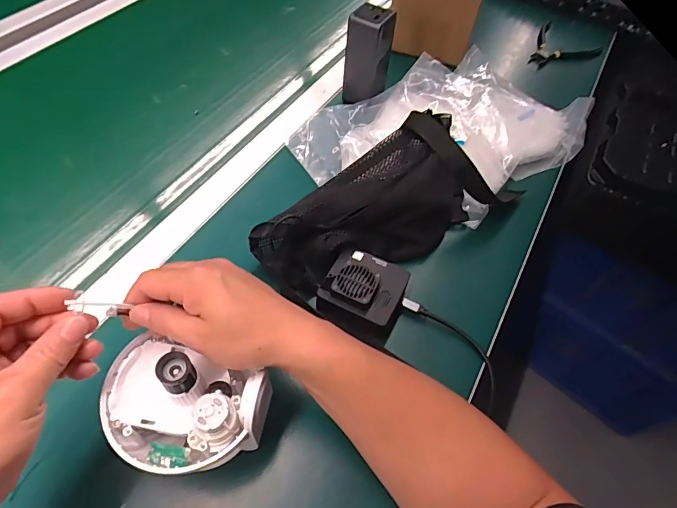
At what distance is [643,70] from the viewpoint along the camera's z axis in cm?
70.2

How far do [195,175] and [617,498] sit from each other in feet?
4.929

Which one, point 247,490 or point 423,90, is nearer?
point 247,490

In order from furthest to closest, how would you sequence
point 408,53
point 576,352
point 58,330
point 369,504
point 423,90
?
1. point 576,352
2. point 408,53
3. point 423,90
4. point 369,504
5. point 58,330

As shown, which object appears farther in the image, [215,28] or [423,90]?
[215,28]

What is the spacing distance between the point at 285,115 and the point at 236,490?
475 millimetres

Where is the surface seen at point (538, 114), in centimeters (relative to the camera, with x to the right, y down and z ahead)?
(28.3, -19.7, 61.4)

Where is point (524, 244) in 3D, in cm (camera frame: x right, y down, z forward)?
(22.0, -1.1, 51.3)

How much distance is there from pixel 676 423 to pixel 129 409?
1188 millimetres

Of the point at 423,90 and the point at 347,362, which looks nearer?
the point at 347,362

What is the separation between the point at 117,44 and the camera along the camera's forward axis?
2.335ft

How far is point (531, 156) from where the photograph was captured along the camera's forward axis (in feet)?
1.862

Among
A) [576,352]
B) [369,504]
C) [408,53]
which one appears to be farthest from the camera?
[576,352]

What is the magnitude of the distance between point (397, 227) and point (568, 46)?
54.2 centimetres

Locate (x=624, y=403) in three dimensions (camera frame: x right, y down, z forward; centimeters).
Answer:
(67.6, 35.3, 102.5)

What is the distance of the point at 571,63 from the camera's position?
0.733 metres

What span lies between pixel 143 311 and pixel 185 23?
631 millimetres

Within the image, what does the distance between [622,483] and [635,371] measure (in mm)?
539

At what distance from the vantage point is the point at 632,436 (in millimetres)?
1100

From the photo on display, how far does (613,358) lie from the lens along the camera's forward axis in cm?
94.4

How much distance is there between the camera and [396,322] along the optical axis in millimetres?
451

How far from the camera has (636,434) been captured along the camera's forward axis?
1091 millimetres

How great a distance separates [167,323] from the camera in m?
0.309
